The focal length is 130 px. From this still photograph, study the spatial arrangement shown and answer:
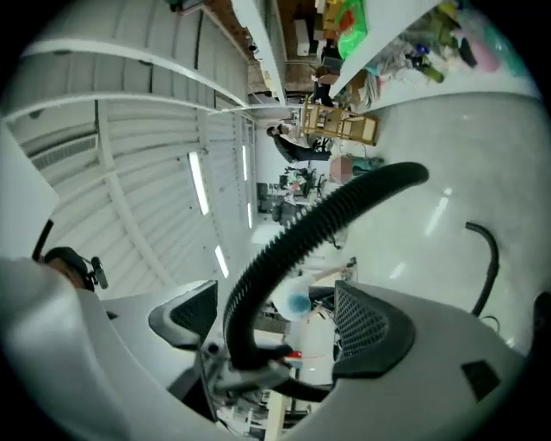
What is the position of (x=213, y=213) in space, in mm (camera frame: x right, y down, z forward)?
(-1642, -146, 3414)

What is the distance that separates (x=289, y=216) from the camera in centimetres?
233.6

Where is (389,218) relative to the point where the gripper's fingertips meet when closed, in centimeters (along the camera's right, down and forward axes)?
(99.9, -5.4, 78.1)

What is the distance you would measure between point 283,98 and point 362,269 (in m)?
1.93

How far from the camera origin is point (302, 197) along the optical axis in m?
3.56

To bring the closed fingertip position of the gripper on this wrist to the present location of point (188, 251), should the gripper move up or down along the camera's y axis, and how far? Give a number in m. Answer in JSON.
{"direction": "down", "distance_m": 0.668}

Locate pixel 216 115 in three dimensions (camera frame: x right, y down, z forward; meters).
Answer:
(-1.514, -2.776, 2.824)

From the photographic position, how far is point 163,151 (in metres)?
1.62

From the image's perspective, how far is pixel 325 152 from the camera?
2.40 meters

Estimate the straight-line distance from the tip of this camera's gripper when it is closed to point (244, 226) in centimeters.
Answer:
596.9

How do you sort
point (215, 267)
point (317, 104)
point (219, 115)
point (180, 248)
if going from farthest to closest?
point (215, 267), point (219, 115), point (180, 248), point (317, 104)

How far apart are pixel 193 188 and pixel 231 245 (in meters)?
2.88

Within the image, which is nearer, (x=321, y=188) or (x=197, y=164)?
(x=197, y=164)

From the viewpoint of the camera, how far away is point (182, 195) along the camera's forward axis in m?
2.25

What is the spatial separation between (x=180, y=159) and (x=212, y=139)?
128.7 cm

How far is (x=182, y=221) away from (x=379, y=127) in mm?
3386

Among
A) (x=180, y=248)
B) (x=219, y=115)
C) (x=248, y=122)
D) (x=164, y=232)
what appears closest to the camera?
(x=164, y=232)

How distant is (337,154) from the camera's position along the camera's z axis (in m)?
2.18

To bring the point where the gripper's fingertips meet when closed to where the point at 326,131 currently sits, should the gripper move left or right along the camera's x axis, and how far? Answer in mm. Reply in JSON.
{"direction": "right", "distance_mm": 544}

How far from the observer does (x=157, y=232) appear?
1.74m

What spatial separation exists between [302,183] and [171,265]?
11.386 feet

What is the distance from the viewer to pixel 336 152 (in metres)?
2.24

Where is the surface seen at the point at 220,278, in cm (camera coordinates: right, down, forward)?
(-178.1, 207.3, 408.6)

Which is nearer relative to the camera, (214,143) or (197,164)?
(197,164)

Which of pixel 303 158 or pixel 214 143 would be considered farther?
pixel 214 143

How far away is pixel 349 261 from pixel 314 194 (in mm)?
2983

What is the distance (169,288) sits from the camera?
6.329 feet
